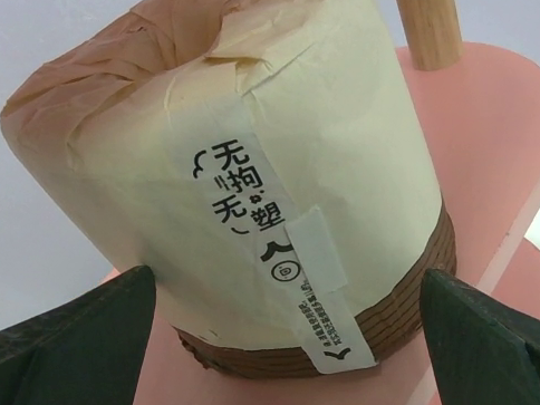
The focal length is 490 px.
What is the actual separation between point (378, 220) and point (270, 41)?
0.05 metres

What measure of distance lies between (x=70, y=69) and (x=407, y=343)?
0.13 meters

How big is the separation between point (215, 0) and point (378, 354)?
0.392ft

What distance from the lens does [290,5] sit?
0.362 feet

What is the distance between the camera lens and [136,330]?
131 millimetres

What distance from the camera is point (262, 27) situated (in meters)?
0.11

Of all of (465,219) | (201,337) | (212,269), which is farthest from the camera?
(465,219)

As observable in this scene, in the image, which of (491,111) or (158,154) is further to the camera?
(491,111)

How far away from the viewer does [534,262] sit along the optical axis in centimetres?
34.4

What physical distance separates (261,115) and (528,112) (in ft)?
0.57

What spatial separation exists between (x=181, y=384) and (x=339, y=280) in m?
0.10

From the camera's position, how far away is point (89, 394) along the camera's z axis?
4.04 inches

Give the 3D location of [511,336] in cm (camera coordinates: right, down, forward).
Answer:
(4.6, 2.5, 8.8)

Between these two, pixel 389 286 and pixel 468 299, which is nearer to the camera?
pixel 468 299

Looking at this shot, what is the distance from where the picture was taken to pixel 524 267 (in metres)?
0.34

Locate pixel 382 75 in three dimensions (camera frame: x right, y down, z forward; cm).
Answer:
(2.7, -3.1, 11.7)

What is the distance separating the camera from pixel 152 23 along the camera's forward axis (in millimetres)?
144

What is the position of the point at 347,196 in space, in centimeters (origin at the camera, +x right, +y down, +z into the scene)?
(1.9, -0.1, 11.5)

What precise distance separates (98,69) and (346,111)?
65 mm

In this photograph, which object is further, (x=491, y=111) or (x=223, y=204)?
(x=491, y=111)

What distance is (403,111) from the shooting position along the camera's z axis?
0.13 m

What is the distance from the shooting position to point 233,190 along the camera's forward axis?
4.28 inches

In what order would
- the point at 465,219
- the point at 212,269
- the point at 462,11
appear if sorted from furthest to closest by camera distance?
the point at 462,11, the point at 465,219, the point at 212,269
